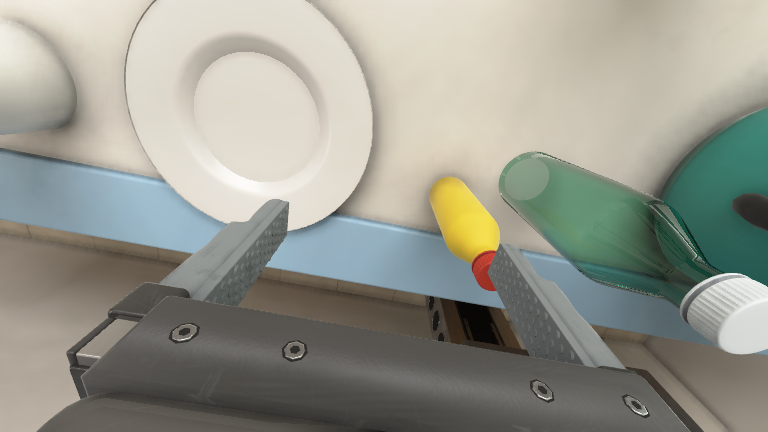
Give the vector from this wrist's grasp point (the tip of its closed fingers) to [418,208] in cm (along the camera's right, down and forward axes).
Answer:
(3.6, -2.1, 18.5)

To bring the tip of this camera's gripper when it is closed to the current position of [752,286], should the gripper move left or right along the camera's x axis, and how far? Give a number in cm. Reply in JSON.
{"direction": "right", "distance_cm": 15.2}

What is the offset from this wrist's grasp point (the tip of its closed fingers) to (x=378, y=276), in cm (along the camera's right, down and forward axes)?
(-1.2, 6.5, 21.3)

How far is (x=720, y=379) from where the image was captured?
1.268m

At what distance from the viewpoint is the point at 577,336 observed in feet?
0.311

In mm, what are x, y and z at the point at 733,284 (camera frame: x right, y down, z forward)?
(153, 30, 125)

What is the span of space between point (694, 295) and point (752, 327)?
0.019 meters

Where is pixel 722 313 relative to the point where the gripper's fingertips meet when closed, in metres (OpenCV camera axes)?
(0.139, 0.029, -0.031)

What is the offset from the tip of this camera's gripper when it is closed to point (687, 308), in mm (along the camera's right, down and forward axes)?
(140, 32, -16)

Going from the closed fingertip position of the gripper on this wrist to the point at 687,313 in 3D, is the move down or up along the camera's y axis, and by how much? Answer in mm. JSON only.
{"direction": "down", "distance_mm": 34}

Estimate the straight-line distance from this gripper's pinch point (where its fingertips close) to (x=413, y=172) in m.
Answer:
0.181

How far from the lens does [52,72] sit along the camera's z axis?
268 millimetres

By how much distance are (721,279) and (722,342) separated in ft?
0.090

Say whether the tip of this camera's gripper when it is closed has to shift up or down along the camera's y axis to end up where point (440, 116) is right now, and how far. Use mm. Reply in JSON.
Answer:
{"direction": "up", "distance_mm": 115}

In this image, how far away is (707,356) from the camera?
52.25 inches

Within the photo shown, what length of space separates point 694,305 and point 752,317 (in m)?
0.016

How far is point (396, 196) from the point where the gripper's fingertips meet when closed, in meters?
0.183

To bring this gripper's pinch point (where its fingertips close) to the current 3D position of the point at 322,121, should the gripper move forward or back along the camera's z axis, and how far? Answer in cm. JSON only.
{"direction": "forward", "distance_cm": 13.9}

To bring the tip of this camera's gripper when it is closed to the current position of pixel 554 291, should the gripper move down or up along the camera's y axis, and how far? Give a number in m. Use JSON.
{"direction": "down", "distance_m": 0.019}

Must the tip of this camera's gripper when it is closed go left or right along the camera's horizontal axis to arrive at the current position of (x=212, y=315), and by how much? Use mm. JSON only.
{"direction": "left", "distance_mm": 40}
